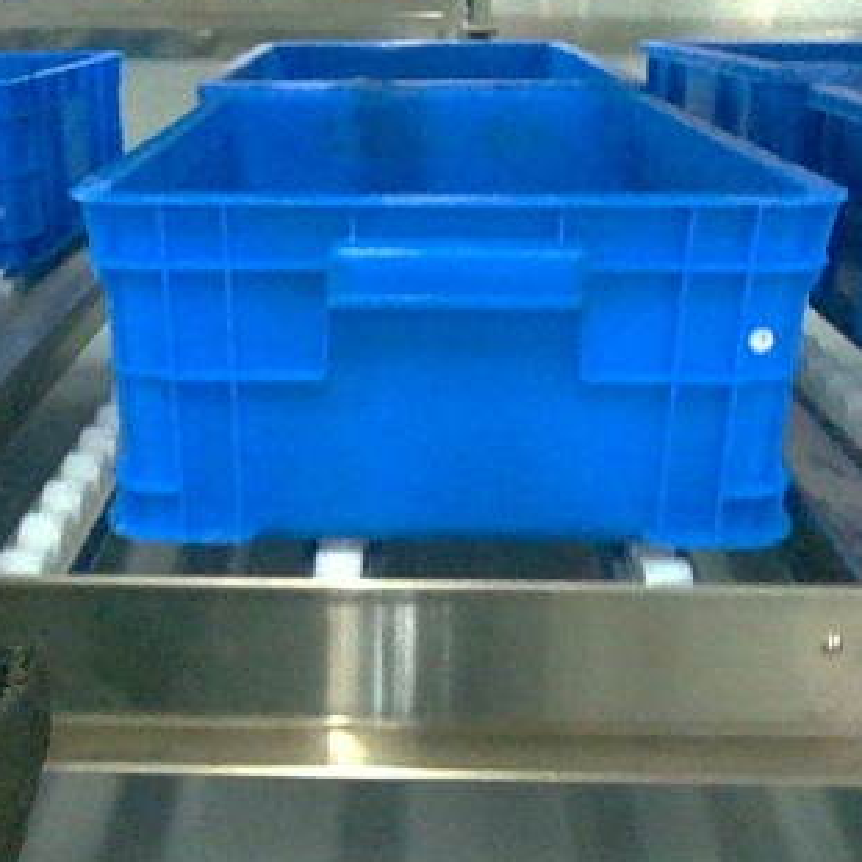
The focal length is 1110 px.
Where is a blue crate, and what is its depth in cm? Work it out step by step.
Location: (414, 311)
Edges: (110, 311), (798, 319)
Size in the image = √((798 − 110)² + (319 − 311)²) = 688 px
Actual size ≈ 28.9 cm
Distance from the camera = focal length × actual size / size in the image = 1110 × 28.9 / 688 = 46.6 cm
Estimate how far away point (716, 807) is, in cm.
79.2
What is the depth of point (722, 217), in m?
0.44
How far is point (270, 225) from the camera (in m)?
0.45
